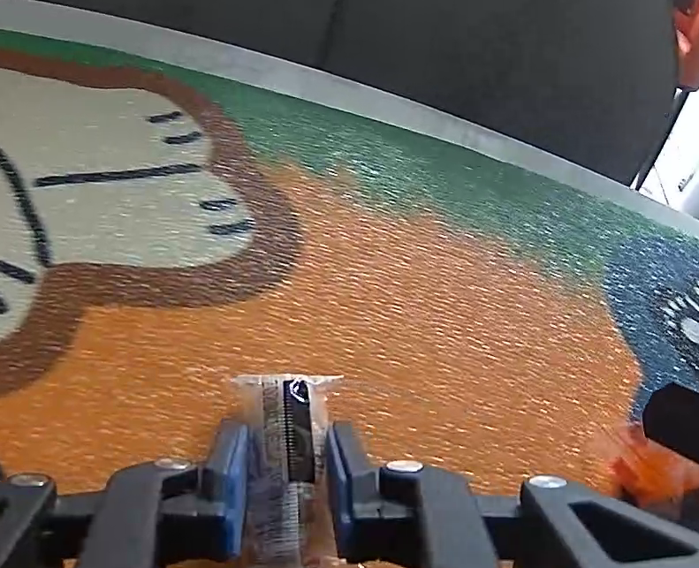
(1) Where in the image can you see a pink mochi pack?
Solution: There isn't a pink mochi pack in this view.
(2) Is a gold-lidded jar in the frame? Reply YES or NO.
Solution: NO
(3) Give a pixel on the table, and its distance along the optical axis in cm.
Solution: (474,134), 31.0 cm
